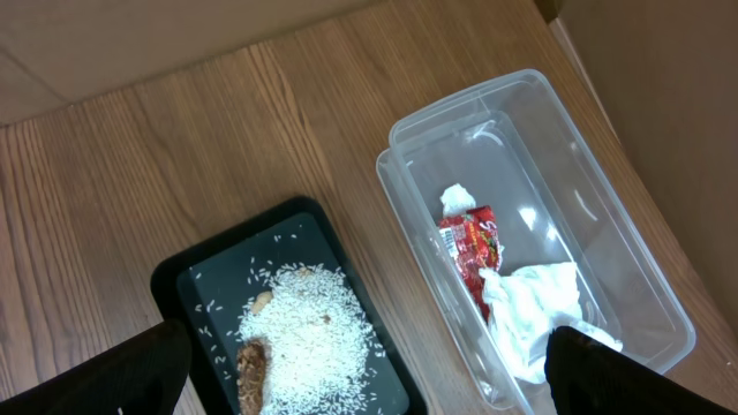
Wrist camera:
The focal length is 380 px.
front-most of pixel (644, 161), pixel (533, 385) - pixel (533, 385)
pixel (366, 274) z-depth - 16.9 inches
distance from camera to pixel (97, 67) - 15.1 inches
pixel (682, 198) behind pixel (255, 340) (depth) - 2.7 inches
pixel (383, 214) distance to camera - 17.6 inches
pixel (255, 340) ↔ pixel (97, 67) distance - 12.9 inches
